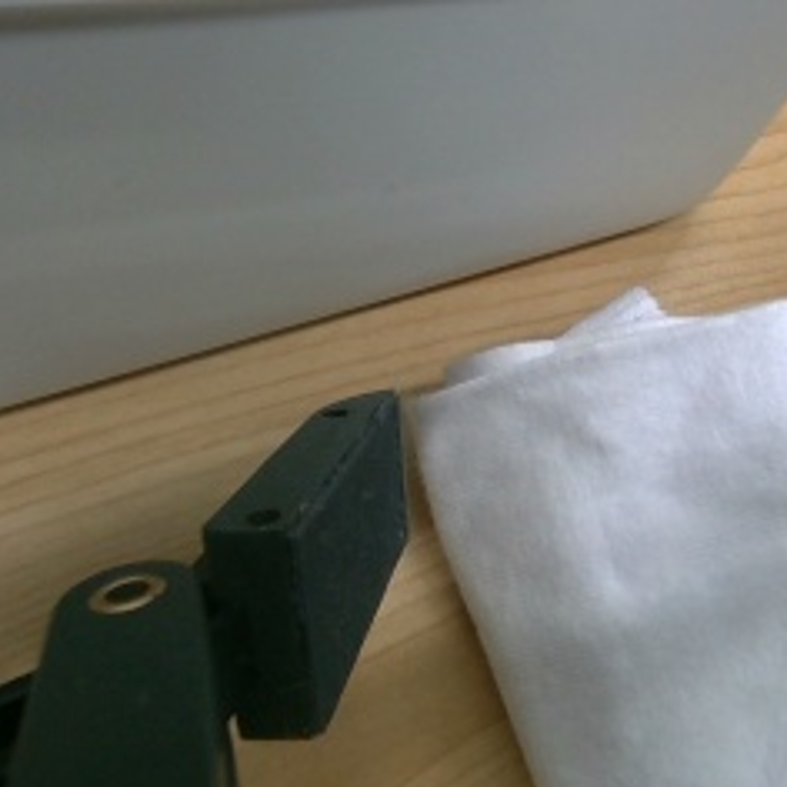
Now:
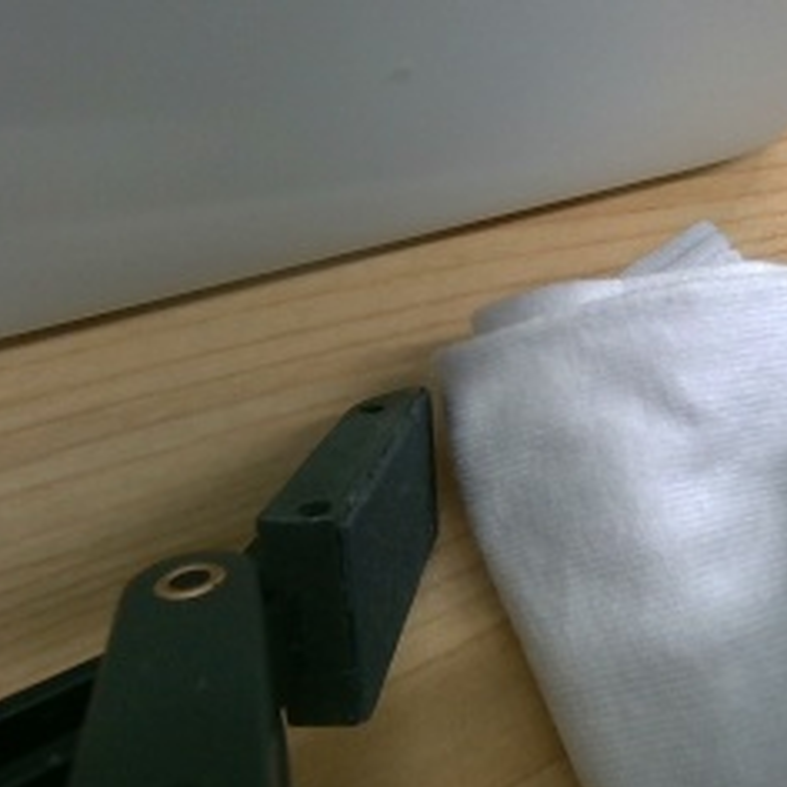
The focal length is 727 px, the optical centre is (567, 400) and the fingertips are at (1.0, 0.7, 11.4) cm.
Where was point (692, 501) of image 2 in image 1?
[602, 517]
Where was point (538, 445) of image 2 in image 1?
[488, 476]
